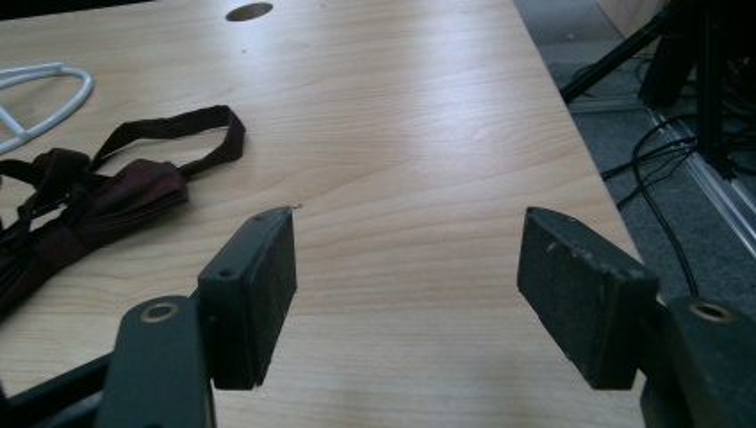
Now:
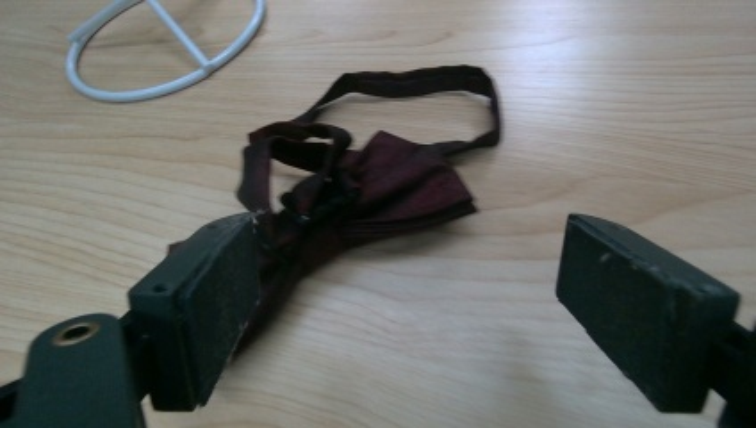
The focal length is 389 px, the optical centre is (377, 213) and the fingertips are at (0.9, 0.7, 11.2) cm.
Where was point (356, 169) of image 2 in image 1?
[106, 186]
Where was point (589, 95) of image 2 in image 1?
[315, 117]
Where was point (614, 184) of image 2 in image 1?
[314, 172]
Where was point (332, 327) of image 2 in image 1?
[62, 308]
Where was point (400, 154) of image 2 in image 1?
[142, 171]
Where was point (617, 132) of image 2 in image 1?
[328, 138]
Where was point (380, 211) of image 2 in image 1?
[115, 212]
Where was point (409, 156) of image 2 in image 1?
[146, 170]
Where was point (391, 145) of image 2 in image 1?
[138, 165]
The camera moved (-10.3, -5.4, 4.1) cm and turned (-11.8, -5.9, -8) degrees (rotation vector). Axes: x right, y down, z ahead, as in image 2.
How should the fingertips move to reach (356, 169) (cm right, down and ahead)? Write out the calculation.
Same point in image 1: (106, 186)
Lens distortion: small
Without the rotation = (106, 186) rotated by (11.8, 5.9, 8) degrees = (163, 73)
Parallax in x = 163 − 356 = -193 px
Pixels from centre = 163 − 377 = -214 px
Depth = (focal length × move right − pixels from centre × move ahead) ÷ parallax = (389 × (-10.3) − (-214) × 4.1) ÷ (-193) = (-4006.7 − (-877.4)) ÷ (-193) = -3129.3 ÷ (-193) = 16.2 cm
Right of the camera = (x − centre x) × depth ÷ focal length = (356 − 377) × 16.2 ÷ 389 = -0.9 cm
Down from the camera = (y − centre y) × depth ÷ focal length = (169 − 213) × 16.2 ÷ 389 = -1.8 cm
Offset = (right, down, depth) − fingertips = (-0.9, -1.8, 16.2) − (0.9, 0.7, 11.2) = (-1.8, -2.5, 5.0) cm
Is that point where the fingertips would close? no
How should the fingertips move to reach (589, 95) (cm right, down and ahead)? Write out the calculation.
Same point in image 1: (315, 117)
Lens distortion: small
Without the rotation = (315, 117) rotated by (11.8, 5.9, 8) degrees = (373, 22)
Parallax in x = 373 − 589 = -216 px
Pixels from centre = 373 − 377 = -4 px
Depth = (focal length × move right − pixels from centre × move ahead) ÷ parallax = (389 × (-10.3) − (-4) × 4.1) ÷ (-216) = (-4006.7 − (-16.4)) ÷ (-216) = -3990.3 ÷ (-216) = 18.5 cm
Right of the camera = (x − centre x) × depth ÷ focal length = (589 − 377) × 18.5 ÷ 389 = 10.1 cm
Down from the camera = (y − centre y) × depth ÷ focal length = (95 − 213) × 18.5 ÷ 389 = -5.6 cm
Offset = (right, down, depth) − fingertips = (10.1, -5.6, 18.5) − (0.9, 0.7, 11.2) = (9.2, -6.3, 7.3) cm
Is that point where the fingertips would close? no
